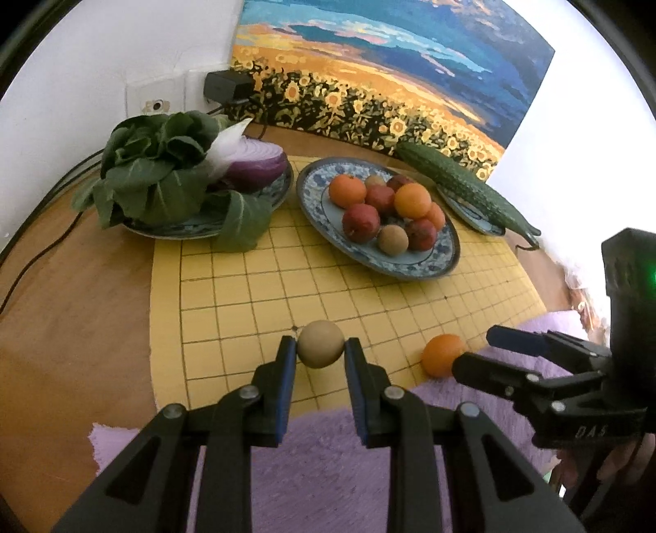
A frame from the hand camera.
**Question:** Locate a round tan-brown fruit with one point.
**Answer:** (321,345)

**Question:** Locate the charger with one point.
**Answer:** (228,86)

**Question:** Estimate the distance from the camera to the halved red onion. (Unit: centimeters)
**Answer:** 16.5cm

**Question:** Depth reading at the yellow grid mat located at (246,287)? (Unit: centimeters)
**Answer:** 16.4cm

